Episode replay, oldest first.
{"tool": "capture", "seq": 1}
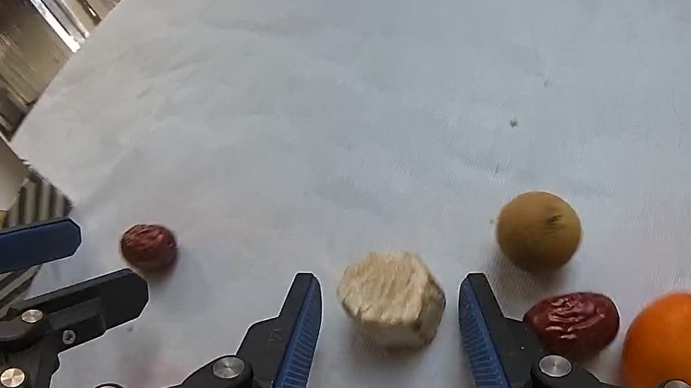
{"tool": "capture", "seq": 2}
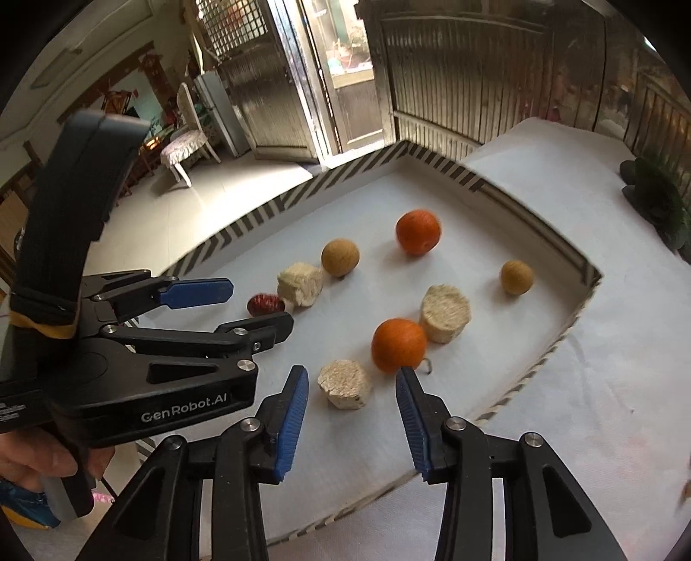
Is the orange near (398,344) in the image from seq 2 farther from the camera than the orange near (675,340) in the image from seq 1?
yes
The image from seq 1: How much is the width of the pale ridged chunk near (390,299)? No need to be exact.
approximately 3 cm
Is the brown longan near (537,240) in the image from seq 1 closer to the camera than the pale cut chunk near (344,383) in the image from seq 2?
yes
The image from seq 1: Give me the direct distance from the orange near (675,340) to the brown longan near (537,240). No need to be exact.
approximately 5 cm
